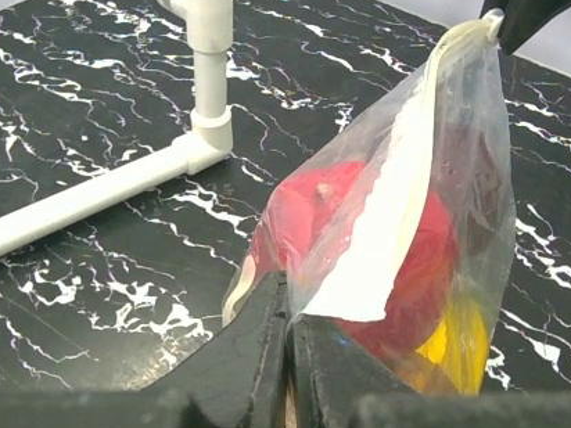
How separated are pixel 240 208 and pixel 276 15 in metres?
0.321

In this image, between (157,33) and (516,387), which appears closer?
(516,387)

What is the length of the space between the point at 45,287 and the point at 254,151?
0.213 meters

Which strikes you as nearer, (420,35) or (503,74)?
(503,74)

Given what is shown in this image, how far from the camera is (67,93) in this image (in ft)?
1.948

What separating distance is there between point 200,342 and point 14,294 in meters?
0.140

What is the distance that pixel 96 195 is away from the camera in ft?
1.535

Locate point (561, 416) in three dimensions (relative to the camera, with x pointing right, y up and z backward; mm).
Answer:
(15, -11, -32)

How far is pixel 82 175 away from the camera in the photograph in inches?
20.29

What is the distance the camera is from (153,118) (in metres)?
0.571

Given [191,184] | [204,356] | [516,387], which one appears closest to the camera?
[204,356]

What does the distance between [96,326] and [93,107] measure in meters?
0.251

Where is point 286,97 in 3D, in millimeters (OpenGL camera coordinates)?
(1, 117, -603)

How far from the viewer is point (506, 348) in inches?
16.19

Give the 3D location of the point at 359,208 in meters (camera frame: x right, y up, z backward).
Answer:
(0.018, 0.001, -0.144)

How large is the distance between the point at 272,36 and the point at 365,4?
0.465 ft

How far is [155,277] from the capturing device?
1.451 ft

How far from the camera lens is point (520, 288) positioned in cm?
44.7

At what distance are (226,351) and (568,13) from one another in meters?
0.707

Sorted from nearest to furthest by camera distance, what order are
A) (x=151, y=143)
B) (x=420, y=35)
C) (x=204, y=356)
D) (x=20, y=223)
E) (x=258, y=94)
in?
(x=204, y=356) → (x=20, y=223) → (x=151, y=143) → (x=258, y=94) → (x=420, y=35)

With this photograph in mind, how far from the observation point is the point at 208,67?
45.6 cm

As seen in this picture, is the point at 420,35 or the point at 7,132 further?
the point at 420,35

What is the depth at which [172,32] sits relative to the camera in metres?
0.679
